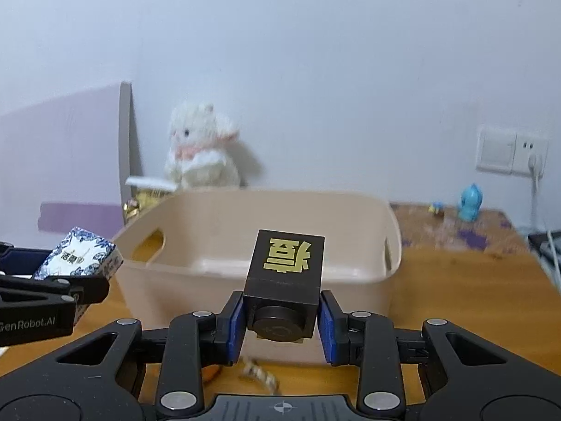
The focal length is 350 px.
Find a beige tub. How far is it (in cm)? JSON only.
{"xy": [211, 293], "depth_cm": 28.9}
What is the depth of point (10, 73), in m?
0.79
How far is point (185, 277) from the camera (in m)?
0.29
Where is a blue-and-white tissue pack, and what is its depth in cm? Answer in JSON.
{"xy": [80, 257], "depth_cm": 20.5}
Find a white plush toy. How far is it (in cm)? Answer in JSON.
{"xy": [202, 151], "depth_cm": 64.9}
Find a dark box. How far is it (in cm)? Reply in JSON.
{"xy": [285, 285], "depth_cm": 13.0}
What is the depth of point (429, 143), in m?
0.65
